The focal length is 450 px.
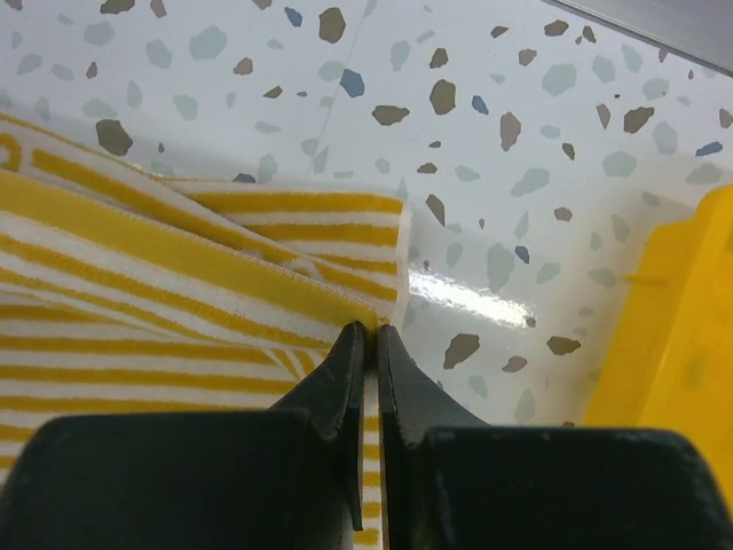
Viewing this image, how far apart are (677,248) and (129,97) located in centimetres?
28.9

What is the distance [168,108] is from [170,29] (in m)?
0.041

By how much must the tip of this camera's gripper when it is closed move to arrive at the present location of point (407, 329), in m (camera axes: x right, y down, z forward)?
(0.019, 0.008, 0.100)

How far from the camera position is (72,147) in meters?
0.209

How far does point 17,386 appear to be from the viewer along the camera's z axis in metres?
0.232

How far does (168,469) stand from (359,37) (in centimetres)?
25.5

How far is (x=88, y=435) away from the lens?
3.3 centimetres

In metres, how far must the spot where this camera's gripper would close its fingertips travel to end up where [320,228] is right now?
0.098

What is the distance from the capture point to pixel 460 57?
0.803ft

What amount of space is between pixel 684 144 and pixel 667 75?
0.133 feet

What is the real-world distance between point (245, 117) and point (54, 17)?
0.109 metres

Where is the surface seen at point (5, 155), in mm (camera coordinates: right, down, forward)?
(-171, -58, 205)

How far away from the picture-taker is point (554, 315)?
0.254m

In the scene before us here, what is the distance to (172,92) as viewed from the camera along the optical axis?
23.6 centimetres

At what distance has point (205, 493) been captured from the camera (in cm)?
3.0

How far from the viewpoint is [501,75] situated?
0.246m

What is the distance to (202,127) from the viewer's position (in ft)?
0.780

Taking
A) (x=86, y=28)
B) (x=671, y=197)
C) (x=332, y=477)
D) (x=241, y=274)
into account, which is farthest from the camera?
(x=671, y=197)

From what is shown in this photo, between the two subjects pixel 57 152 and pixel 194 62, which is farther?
pixel 194 62

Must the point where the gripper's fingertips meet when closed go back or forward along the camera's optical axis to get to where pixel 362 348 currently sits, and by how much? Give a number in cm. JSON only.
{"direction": "back", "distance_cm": 2.9}

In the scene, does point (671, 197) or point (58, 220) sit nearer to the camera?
point (58, 220)

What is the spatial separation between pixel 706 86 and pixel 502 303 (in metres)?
0.171

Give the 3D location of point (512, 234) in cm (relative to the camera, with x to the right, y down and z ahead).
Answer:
(7.6, -2.7, 25.0)

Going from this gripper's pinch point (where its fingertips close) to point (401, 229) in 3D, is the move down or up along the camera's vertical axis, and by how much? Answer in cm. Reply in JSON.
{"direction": "up", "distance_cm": 4.5}

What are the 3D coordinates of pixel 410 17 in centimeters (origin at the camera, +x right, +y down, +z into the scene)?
(1.9, -14.3, 24.2)

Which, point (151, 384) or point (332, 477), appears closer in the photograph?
point (332, 477)

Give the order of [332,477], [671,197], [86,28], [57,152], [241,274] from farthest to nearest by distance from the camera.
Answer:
[671,197] → [86,28] → [57,152] → [241,274] → [332,477]
